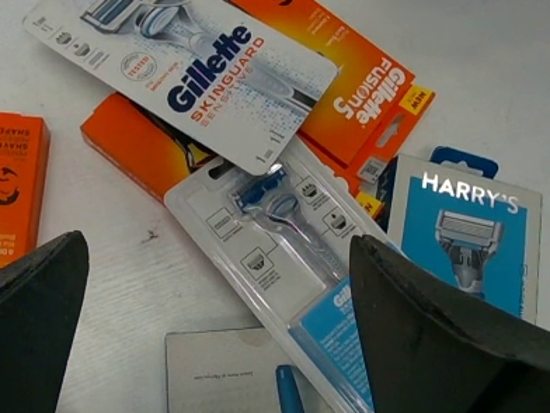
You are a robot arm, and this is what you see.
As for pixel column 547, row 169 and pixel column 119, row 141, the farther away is pixel column 547, row 169.
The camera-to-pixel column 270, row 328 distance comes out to 34.5 cm.
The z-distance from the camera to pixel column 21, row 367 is 10.4 cm.
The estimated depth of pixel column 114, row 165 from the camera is 38.1 cm.
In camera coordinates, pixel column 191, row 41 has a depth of 37.4 cm.
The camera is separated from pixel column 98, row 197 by 37.8 cm.
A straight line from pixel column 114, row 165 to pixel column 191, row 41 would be 10.2 cm long.
